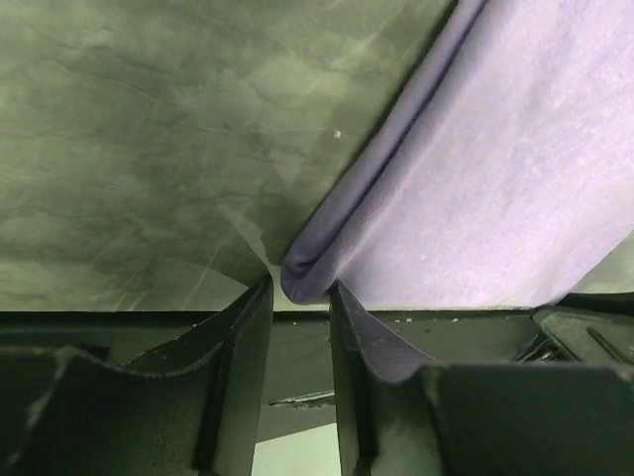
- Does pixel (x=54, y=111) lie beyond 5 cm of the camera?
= yes
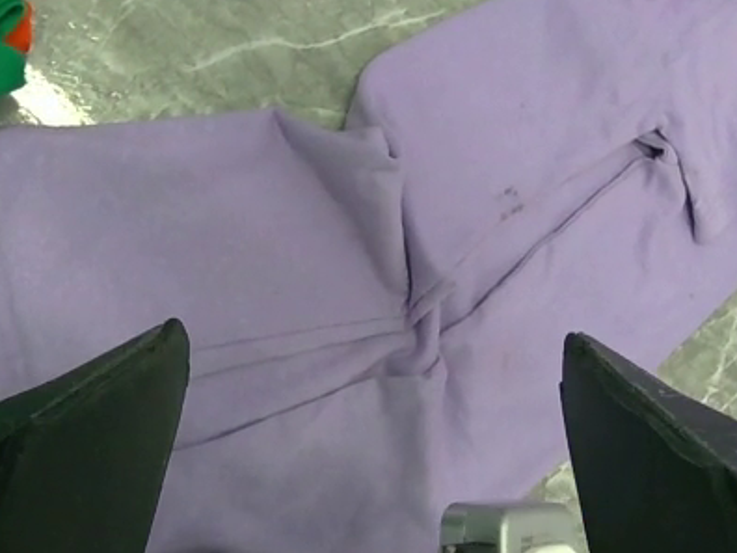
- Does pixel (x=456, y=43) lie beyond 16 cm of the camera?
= yes
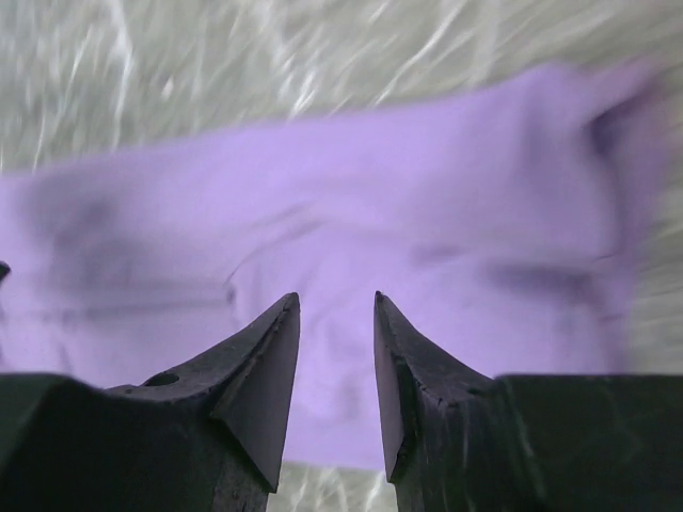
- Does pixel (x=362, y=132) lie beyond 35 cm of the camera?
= no
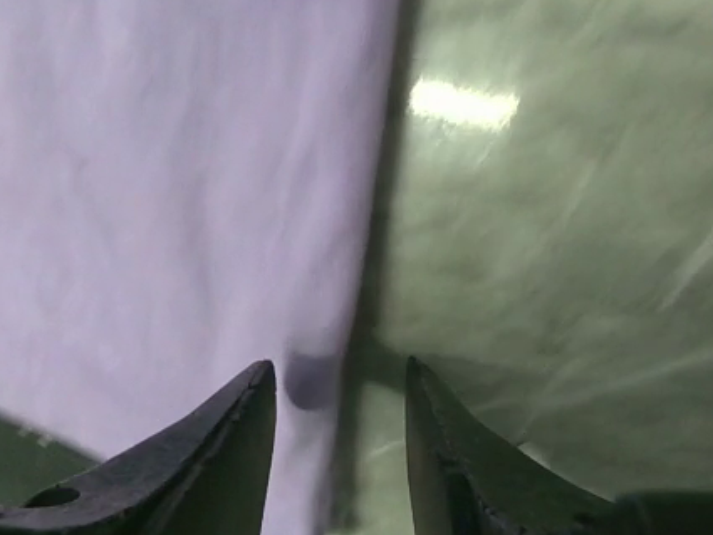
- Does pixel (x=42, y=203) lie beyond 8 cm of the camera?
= yes
